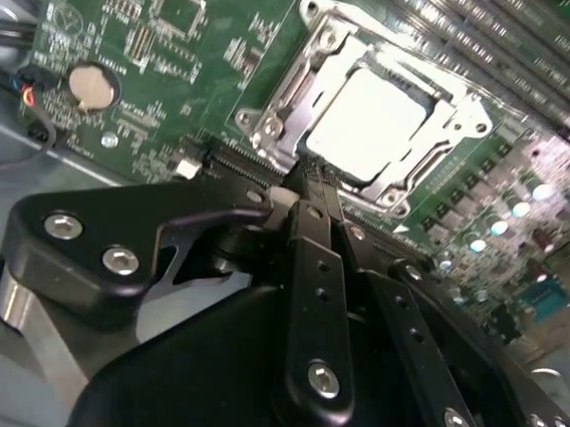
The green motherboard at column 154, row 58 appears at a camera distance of 17.3 centimeters.
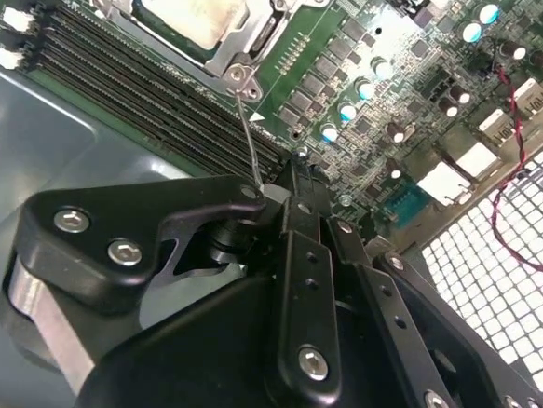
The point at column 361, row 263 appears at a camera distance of 10.5 centimeters.
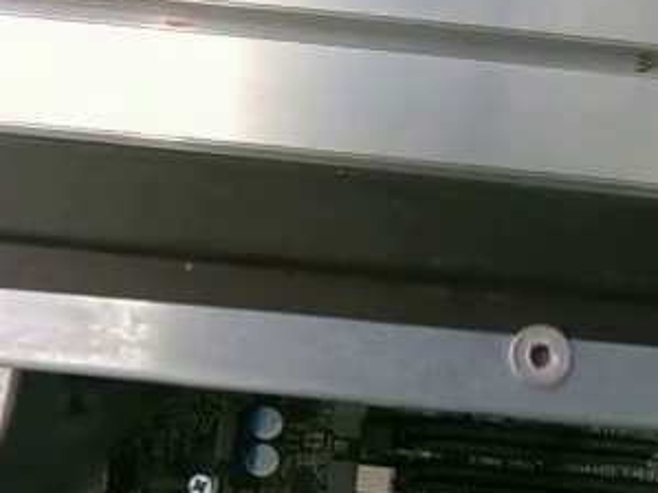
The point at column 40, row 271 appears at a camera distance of 7.1 centimeters.
